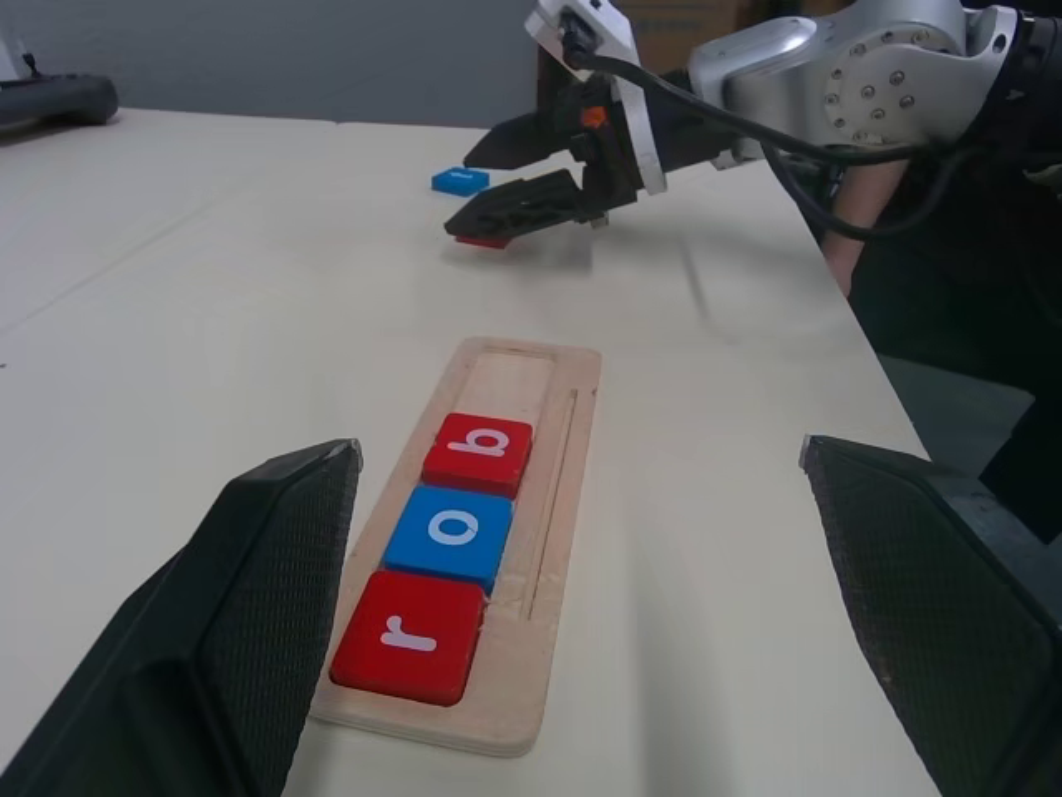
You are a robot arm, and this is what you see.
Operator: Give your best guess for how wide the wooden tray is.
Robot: 5.6 cm.
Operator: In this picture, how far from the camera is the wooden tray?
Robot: 24.0 cm.
